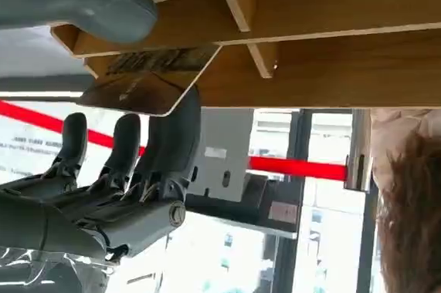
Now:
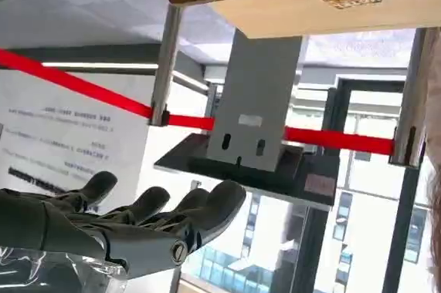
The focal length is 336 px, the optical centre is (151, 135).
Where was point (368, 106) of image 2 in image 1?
[330, 127]
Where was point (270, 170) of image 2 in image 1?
[236, 201]
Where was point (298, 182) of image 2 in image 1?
[263, 211]
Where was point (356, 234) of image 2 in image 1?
[327, 250]
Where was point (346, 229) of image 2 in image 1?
[319, 245]
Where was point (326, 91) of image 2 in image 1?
[290, 114]
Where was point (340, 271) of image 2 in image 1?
[316, 288]
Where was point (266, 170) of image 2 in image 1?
[232, 201]
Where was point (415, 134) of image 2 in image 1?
[364, 162]
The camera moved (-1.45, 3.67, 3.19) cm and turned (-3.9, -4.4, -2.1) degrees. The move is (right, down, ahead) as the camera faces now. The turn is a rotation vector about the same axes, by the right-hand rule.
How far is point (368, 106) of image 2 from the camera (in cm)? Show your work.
Match in image 1: (330, 127)
Lens distortion: small
With the camera's turn undone = (330, 127) rotated by (3.9, 4.4, 2.1) degrees = (366, 111)
Parallax in y = 111 − 106 = 5 px, too small to triangulate
Depth ≈ 336.8 cm
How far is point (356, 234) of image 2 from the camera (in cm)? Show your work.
Match in image 1: (327, 250)
Lens distortion: small
With the camera's turn undone = (327, 250) rotated by (3.9, 4.4, 2.1) degrees = (353, 236)
Parallax in x = 353 − 356 = -3 px, too small to triangulate
Depth ≈ 316.6 cm
